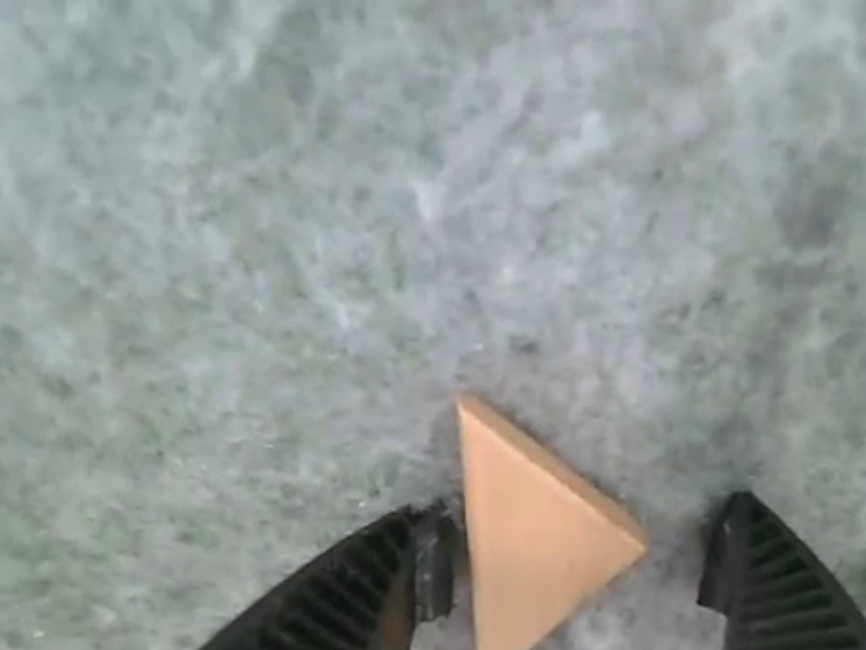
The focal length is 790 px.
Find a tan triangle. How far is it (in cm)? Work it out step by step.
Position in the image: (531, 533)
Edge pixels: (468, 540), (640, 526)
Size in pixels = sqrt((640 - 468)^2 + (540 - 526)^2) = 173 px
Physical size: about 2.5 cm
Depth = focal length * physical size / size in pixels = 790 * 2.5 / 173 = 11.4 cm
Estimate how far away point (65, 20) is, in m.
0.09
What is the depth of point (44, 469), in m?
0.11
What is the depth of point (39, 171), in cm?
9.5
